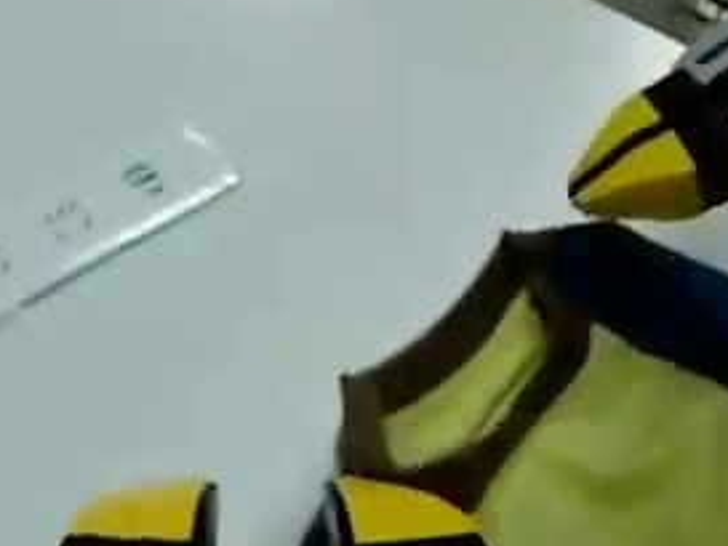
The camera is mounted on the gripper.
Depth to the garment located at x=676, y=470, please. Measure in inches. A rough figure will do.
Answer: 6 inches
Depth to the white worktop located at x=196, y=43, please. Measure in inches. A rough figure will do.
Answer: 13 inches
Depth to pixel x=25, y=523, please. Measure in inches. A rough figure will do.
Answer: 6 inches
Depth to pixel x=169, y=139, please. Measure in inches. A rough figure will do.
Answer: 11 inches
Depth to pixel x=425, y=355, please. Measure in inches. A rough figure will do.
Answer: 8 inches
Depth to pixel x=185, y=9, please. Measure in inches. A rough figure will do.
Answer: 15 inches
